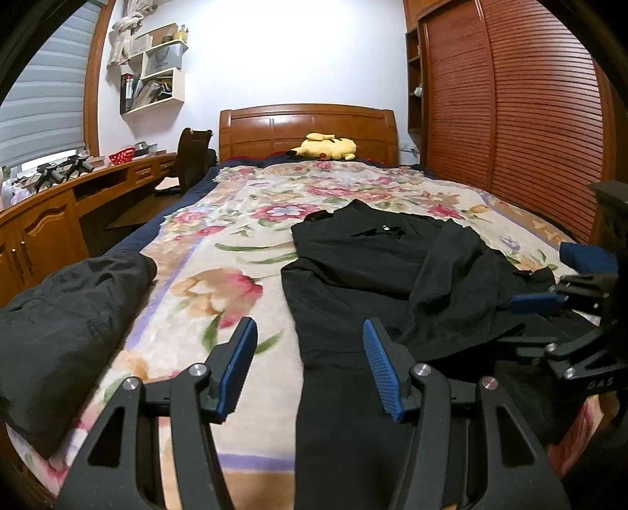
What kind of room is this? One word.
Bedroom

Please report the distance between the lens and the point at (265, 188). I need it in cm.
104.2 cm.

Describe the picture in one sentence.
Black robot grippers with blue pads reach over a bed with a floral cover, where a black garment is spread out and another dark folded item lies to the left.

how much further is the yellow plush toy near (328, 147) than the point near (365, 283) from the cam
I need it in cm.
123.8 cm.

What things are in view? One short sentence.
There are black robot grippers, dark clothing, a bed, a yellow plush toy, a wooden desk, a chair, wall shelves and a wardrobe.

